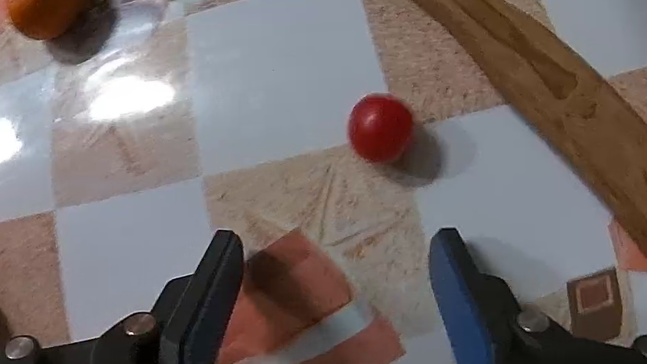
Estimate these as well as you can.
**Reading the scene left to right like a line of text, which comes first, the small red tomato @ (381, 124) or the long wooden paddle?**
the small red tomato

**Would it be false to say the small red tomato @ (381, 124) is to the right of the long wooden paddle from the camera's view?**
yes

